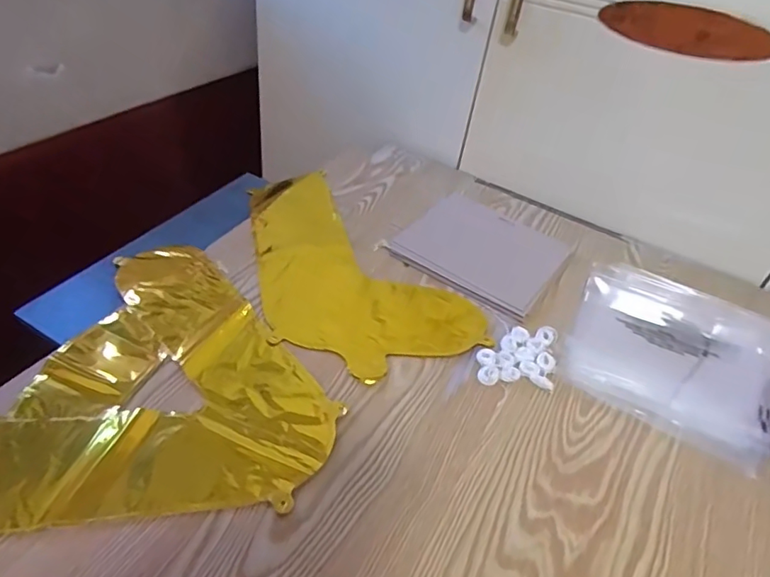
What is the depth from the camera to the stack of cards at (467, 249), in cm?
71.1
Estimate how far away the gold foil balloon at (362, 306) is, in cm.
68.3
